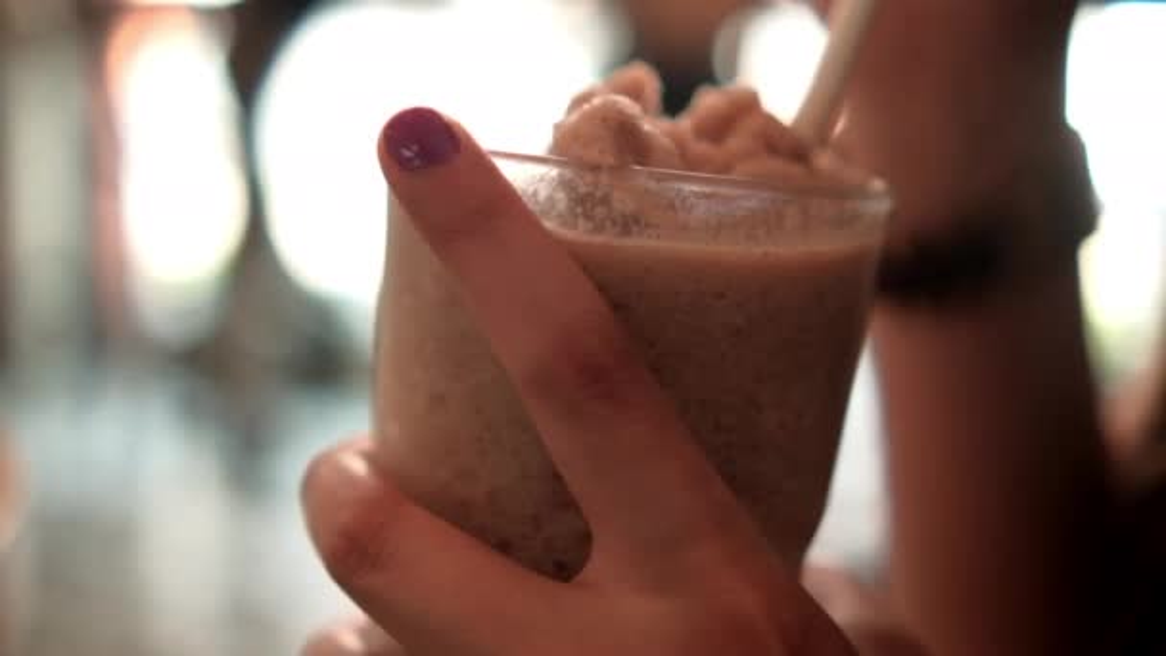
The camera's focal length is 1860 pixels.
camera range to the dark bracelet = 41.0 centimetres
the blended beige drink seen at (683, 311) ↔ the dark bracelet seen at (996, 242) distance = 13.7 centimetres
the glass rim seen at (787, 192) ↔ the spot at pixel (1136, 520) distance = 21.0 centimetres
